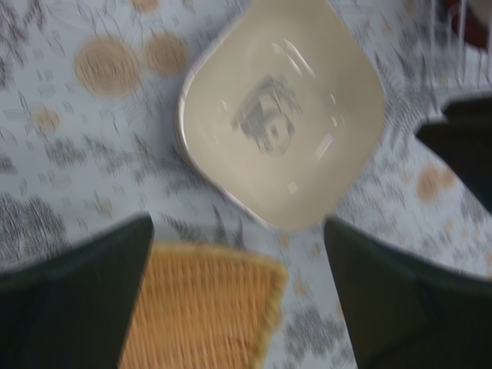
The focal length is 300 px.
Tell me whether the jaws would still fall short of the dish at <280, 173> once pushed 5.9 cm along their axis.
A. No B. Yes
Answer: B
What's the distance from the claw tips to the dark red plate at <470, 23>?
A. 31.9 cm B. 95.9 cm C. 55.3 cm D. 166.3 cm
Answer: A
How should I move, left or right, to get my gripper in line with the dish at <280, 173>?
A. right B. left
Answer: A
